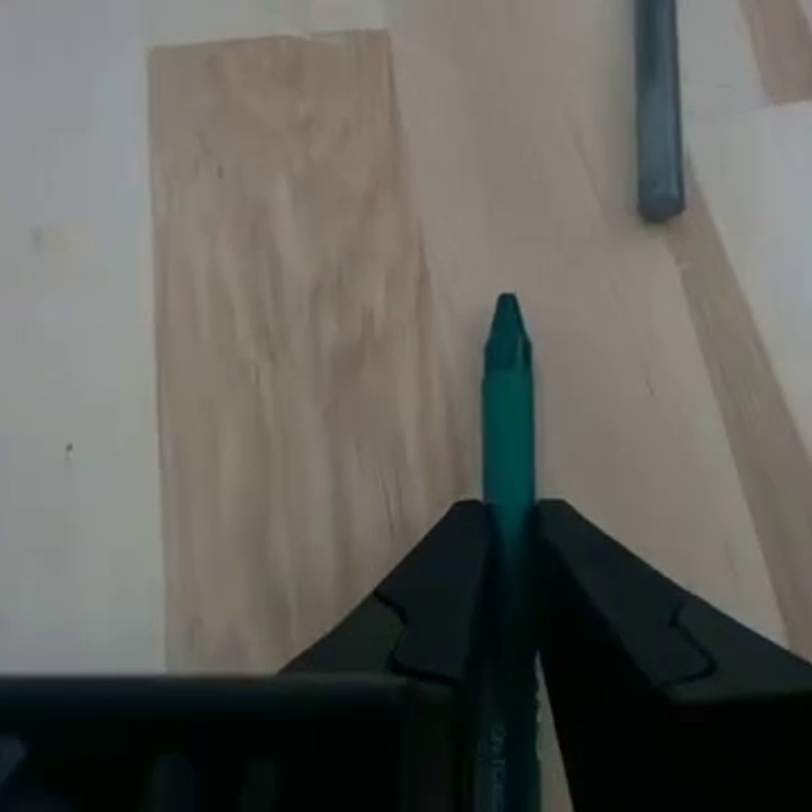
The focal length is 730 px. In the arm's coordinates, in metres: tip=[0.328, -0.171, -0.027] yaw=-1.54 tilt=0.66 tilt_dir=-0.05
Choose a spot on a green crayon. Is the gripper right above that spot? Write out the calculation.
Green crayon: at (504, 384)
Spot straight below the gripper: (515, 541)
Offset right in the picture ≈ -0.006 m
Offset up in the picture ≈ 0.015 m
Picture right, in the arm's axes = (cos(yaw), sin(yaw)) = (cos(-1.54), sin(-1.54)) = (0.031, -1.000)
Picture up, in the arm's axes = (-sin(yaw), cos(yaw)) = (1.000, 0.031)
Move = offset right × picture right + offset up × picture up = -0.006 × (0.031, -1.000) + 0.015 × (1.000, 0.031) = (0.015, 0.006) m
Target = tip + move = (0.328, -0.171) + (0.015, 0.006) = (0.343, -0.165) m
Distance to move = √(0.015² + 0.006²) = 0.016 m
Lined up (within 0.02 m)? 0.016 < 0.02, so yes
